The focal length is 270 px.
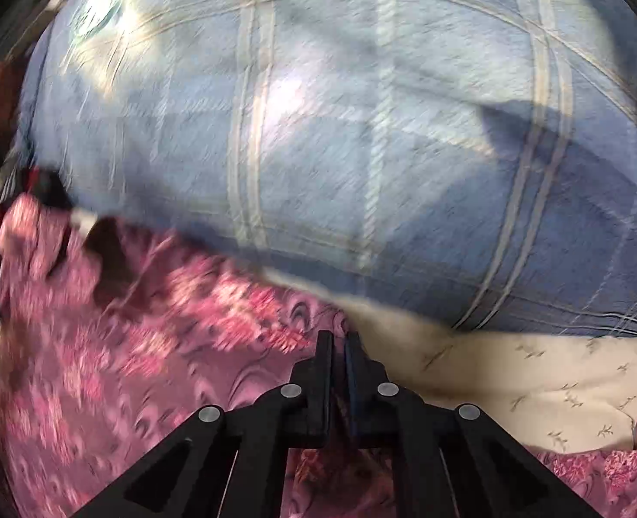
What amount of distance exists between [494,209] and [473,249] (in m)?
0.026

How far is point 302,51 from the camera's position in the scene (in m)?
0.099

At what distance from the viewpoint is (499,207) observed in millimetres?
106

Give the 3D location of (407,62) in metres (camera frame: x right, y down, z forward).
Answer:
(0.037, -0.085, 0.087)

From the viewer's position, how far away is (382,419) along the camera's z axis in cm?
6.9

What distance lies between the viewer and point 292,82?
0.110 m

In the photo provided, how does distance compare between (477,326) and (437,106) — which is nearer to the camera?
(437,106)

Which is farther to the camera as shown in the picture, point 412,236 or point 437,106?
point 412,236

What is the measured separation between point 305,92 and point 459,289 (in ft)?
0.450

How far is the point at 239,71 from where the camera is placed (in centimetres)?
11.3

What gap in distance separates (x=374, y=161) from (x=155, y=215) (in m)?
0.180

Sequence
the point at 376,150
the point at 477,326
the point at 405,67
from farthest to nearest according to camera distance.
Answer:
the point at 477,326 > the point at 376,150 > the point at 405,67

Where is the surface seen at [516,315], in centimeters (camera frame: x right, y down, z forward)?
(12.7, 3.6, 13.4)

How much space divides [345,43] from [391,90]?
3.1 cm

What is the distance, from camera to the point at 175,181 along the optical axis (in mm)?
168

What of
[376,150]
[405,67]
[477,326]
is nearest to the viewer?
[405,67]

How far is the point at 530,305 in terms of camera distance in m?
0.126

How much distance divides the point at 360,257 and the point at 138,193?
0.627ft

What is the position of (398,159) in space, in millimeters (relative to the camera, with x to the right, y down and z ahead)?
(37, -47, 116)

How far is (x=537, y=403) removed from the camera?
0.121 m

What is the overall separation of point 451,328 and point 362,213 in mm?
99

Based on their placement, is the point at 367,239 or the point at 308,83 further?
the point at 367,239

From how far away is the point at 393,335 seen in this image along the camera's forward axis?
6.55 inches
